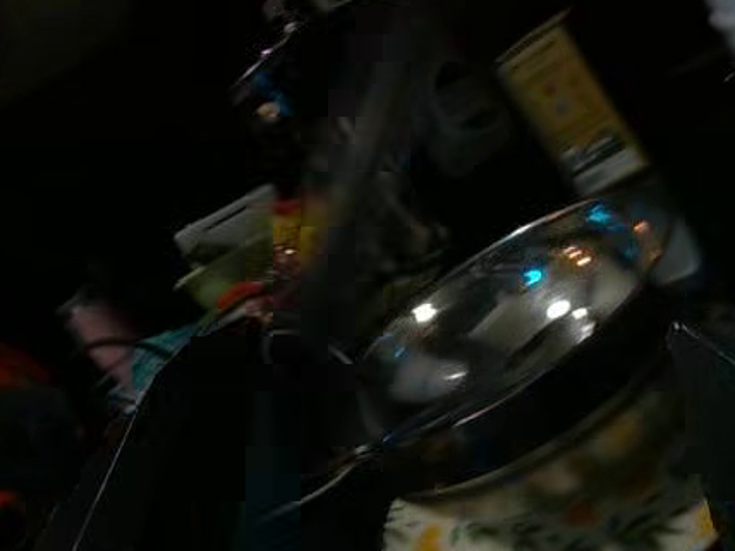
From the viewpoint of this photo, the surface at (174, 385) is 85 mm away.
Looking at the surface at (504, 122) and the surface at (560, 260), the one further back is the surface at (504, 122).
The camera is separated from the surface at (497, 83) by 580 mm.
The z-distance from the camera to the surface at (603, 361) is 223 mm.
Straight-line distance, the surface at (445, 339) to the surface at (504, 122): 310 mm.
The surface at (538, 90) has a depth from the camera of 566 mm.
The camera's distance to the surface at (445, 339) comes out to 320 mm.
